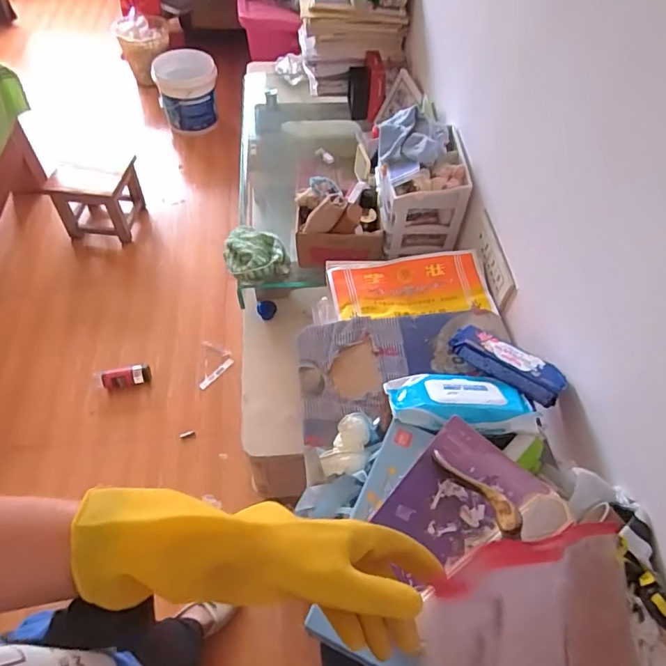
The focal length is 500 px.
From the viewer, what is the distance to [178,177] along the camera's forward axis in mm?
2082

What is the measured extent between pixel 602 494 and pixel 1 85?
2043 mm

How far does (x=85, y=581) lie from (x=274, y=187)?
1583 mm

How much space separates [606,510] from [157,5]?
260.2 cm

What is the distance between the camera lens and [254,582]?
0.34 metres

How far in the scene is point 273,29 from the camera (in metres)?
1.87

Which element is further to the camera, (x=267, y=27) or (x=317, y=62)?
(x=267, y=27)

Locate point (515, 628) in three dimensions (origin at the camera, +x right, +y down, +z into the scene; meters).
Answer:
(0.158, 0.257, 0.437)

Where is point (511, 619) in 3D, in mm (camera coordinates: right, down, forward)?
(154, 247, 434)

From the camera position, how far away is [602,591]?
0.50m

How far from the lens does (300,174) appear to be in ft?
5.64

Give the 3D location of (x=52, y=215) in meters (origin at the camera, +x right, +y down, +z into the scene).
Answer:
(-1.012, -0.424, 1.816)

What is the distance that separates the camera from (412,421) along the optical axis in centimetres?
61.3

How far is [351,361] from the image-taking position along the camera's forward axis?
739 millimetres

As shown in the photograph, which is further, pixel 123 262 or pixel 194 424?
pixel 123 262

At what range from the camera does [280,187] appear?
1.76m

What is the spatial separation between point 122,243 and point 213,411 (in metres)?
0.77

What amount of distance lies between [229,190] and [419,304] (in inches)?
51.66

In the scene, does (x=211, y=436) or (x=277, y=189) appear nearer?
(x=211, y=436)

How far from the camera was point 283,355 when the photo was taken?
1.18 meters

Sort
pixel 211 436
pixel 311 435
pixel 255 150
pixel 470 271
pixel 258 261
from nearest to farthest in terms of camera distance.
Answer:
pixel 311 435 → pixel 470 271 → pixel 258 261 → pixel 211 436 → pixel 255 150

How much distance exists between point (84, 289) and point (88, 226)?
0.24 metres

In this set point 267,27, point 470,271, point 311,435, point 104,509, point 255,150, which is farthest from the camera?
point 267,27
